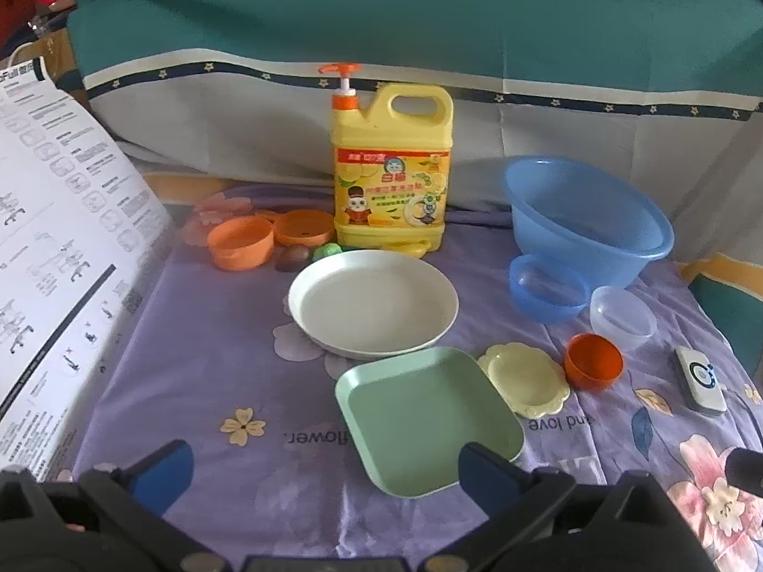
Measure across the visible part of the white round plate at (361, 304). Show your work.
Real size: about 18.8 cm
Edges: (293, 318), (453, 286)
Size in pixels = sqrt((453 - 293)^2 + (318 - 286)^2) = 163 px
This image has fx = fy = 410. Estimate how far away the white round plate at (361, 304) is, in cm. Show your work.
Distance from the camera = focal length * real size / size in pixels = 410 * 18.8 / 163 = 47.3 cm
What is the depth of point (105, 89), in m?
0.557
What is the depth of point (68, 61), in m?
0.534
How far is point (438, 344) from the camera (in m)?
0.423
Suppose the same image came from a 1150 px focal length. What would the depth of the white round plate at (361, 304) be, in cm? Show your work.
Distance from the camera = focal length * real size / size in pixels = 1150 * 18.8 / 163 = 132.6 cm
